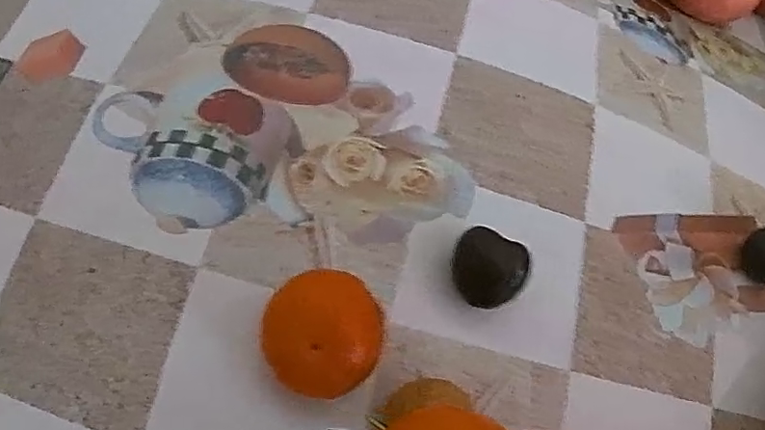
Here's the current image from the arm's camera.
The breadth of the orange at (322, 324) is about 3.5 centimeters.
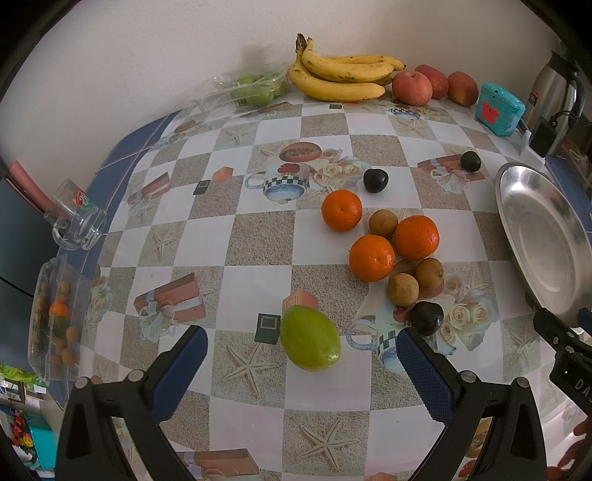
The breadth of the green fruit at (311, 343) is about 4.0 centimeters.
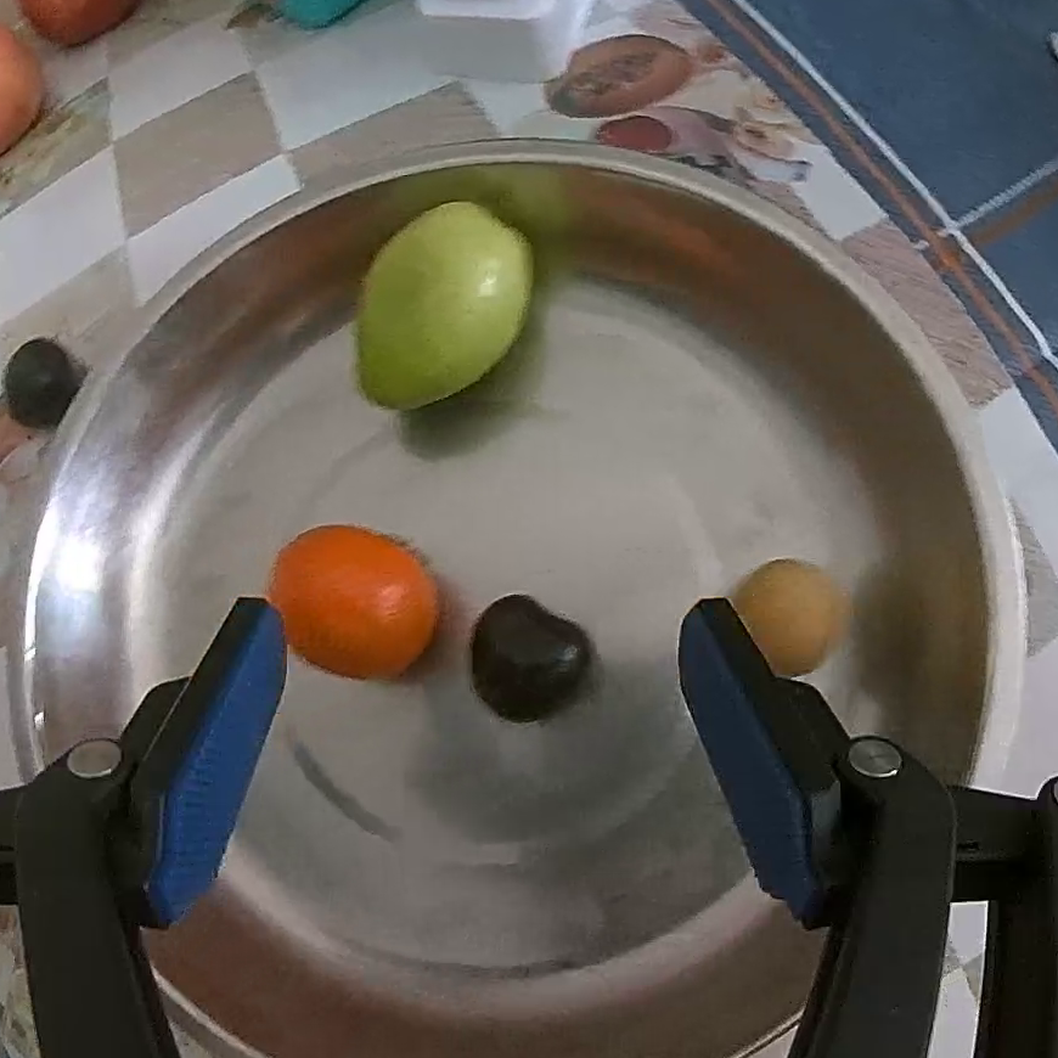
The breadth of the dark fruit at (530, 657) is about 2.5 centimeters.
